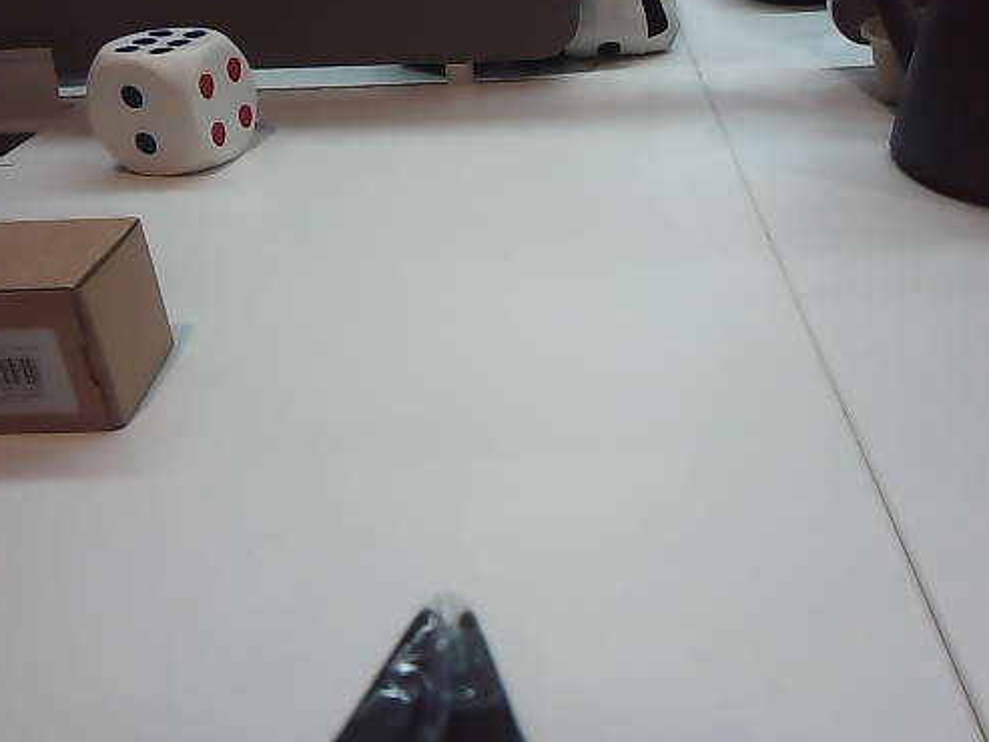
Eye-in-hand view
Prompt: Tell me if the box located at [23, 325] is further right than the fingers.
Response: No.

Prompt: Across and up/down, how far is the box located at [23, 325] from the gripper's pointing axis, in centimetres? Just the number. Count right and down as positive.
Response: -19, 13

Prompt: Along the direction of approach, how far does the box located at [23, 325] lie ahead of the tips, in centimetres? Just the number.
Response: 22

